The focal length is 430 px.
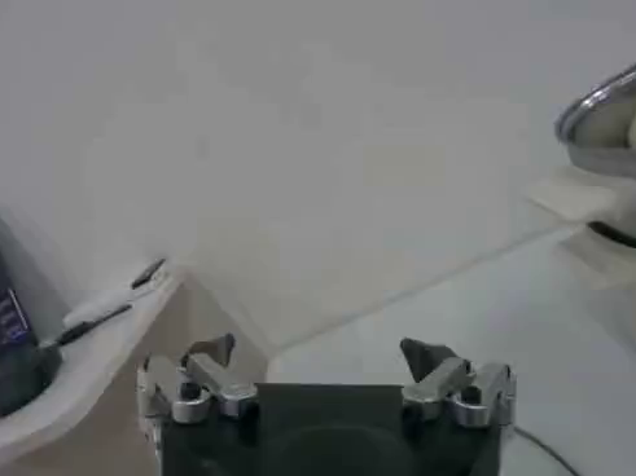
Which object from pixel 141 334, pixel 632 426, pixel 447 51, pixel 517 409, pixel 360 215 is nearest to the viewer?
pixel 632 426

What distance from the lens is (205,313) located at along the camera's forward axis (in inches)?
28.33

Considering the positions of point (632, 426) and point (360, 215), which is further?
point (360, 215)

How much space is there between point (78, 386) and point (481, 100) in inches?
24.01

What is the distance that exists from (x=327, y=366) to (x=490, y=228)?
1.070 ft

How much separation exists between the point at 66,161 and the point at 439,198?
0.58 metres

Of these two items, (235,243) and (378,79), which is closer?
(378,79)

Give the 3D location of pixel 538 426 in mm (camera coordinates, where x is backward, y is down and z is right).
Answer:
(-390, 169, 197)

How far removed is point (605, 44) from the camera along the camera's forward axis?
0.58 m

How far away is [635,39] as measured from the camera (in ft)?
1.89

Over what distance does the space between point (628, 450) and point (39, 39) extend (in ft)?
2.69

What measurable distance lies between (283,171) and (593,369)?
45.0cm

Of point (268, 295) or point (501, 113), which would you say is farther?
point (268, 295)

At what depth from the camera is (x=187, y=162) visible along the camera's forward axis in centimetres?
64.2

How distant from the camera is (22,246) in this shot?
686mm

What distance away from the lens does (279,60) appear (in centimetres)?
59.6

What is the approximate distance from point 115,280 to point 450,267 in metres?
0.55

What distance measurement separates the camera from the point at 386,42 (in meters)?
0.59

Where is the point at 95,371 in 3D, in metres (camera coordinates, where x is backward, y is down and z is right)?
(-0.426, 0.138, -0.229)

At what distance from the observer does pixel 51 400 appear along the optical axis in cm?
40.6

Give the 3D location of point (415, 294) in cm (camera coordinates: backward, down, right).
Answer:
(-68.7, 9.0, 15.3)

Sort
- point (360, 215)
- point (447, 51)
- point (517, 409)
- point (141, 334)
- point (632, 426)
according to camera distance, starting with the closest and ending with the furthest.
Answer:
point (632, 426)
point (517, 409)
point (141, 334)
point (447, 51)
point (360, 215)

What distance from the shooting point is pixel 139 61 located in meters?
0.60
